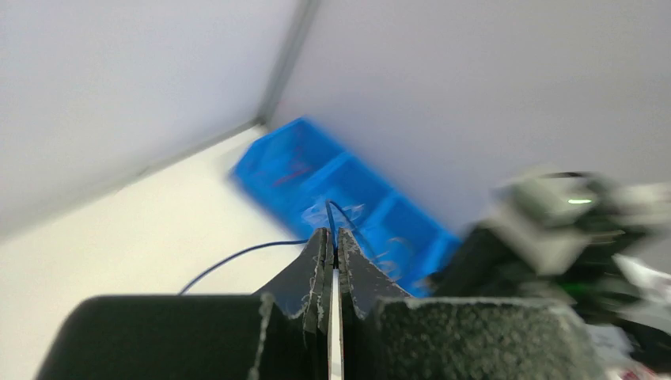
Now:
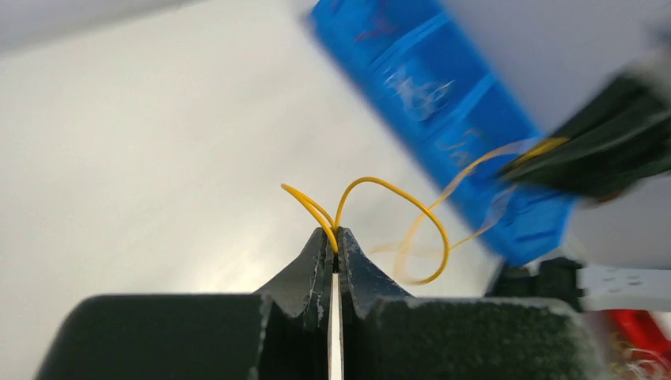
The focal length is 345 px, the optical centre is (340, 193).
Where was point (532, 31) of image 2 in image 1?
[417, 154]
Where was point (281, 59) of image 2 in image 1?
[209, 214]
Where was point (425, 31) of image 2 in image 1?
[326, 171]
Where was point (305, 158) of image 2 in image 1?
hidden
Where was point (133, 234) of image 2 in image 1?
out of view
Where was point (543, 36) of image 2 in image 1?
[425, 157]
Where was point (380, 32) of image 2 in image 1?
[296, 175]
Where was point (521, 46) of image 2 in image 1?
[413, 166]
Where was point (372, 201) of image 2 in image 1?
hidden
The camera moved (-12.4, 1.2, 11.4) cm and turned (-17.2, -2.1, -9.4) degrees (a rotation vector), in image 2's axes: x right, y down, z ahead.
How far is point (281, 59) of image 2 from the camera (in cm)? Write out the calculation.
Match in image 1: (209, 214)
Lens distortion: small
Without the rotation = (209, 214) rotated by (17.2, 2.1, 9.4) degrees = (226, 88)
Disparity in x = 226 - 281 = -55 px
Pixels from centre = 226 - 340 = -114 px
Depth = (focal length × move right - pixels from centre × move ahead) / disparity = (345 × (-12.4) - (-114) × 11.4) / (-55) = (-4278 - (-1299.6)) / (-55) = -2978.4 / (-55) = 54.2 cm
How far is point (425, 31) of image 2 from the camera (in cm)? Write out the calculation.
Match in image 1: (326, 171)
Lens distortion: small
Without the rotation = (326, 171) rotated by (17.2, 2.1, 9.4) degrees = (351, 61)
Disparity in x = 351 - 425 = -74 px
Pixels from centre = 351 - 340 = 11 px
Depth = (focal length × move right - pixels from centre × move ahead) / disparity = (345 × (-12.4) - 11 × 11.4) / (-74) = (-4278 - 125.4) / (-74) = -4403.4 / (-74) = 59.5 cm
